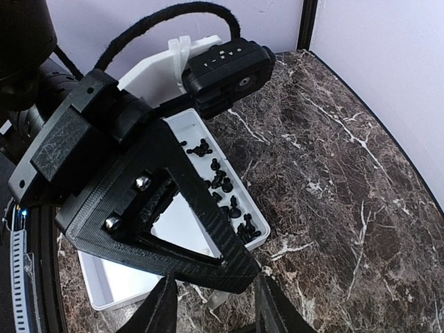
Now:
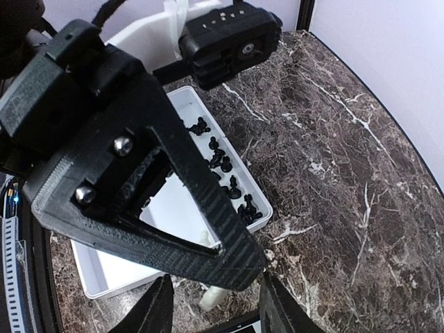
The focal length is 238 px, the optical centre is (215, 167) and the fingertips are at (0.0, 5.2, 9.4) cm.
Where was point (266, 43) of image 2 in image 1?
[261, 76]
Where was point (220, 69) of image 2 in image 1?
[219, 103]
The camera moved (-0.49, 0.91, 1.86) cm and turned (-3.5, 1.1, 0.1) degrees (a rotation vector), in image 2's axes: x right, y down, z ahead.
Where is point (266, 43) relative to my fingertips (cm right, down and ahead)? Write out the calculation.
Same point in image 1: (261, 76)
Lens distortion: too large to triangulate
Estimated depth ≈ 11.6 cm
Right of the camera ≈ 2.8 cm
Down from the camera ≈ -6.7 cm
From the fingertips = (right, down, depth) − fingertips = (2.8, -6.7, 11.6) − (0.0, 5.2, 9.4) = (2.8, -11.9, 2.2) cm
Is that point where the fingertips would close? no
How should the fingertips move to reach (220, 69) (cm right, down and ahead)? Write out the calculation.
Same point in image 1: (219, 103)
Lens distortion: too large to triangulate
Estimated depth ≈ 11.5 cm
Right of the camera ≈ 0.2 cm
Down from the camera ≈ -5.0 cm
From the fingertips = (right, down, depth) − fingertips = (0.2, -5.0, 11.5) − (0.0, 5.2, 9.4) = (0.2, -10.2, 2.1) cm
Is that point where the fingertips would close? no
